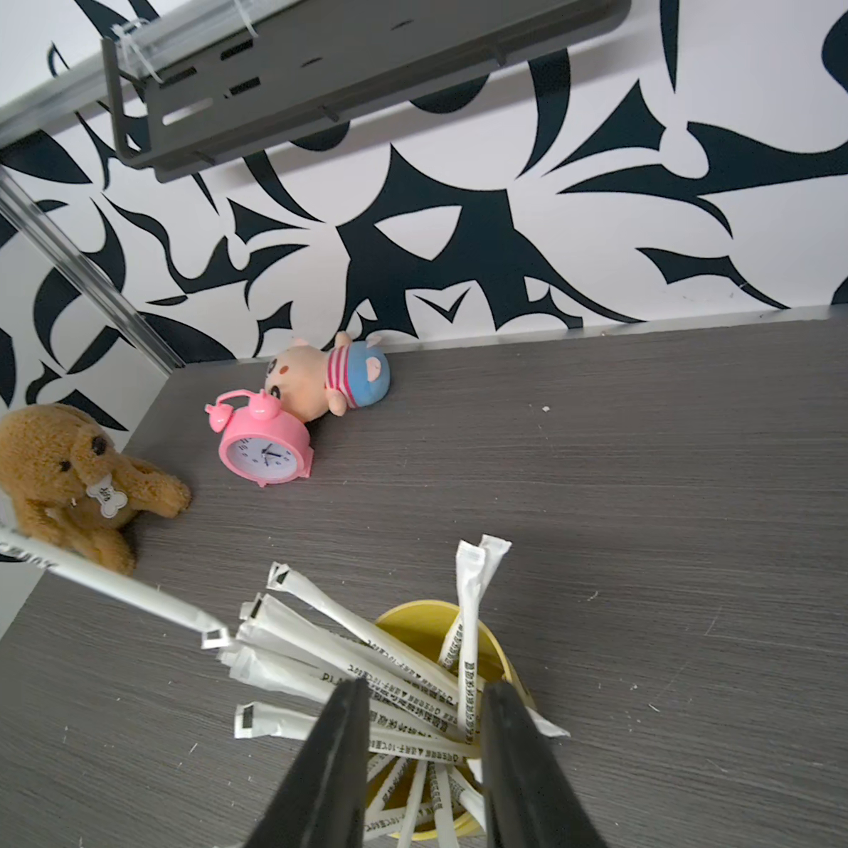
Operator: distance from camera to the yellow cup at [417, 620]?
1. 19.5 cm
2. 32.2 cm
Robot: 2
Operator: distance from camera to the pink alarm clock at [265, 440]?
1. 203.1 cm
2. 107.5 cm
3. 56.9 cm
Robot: 3
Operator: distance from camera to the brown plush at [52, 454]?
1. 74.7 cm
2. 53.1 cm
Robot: 2
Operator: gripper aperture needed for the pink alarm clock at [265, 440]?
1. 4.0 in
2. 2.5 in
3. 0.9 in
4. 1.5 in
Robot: 1
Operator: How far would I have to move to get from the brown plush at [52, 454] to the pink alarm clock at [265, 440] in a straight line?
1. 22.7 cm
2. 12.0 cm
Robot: 1
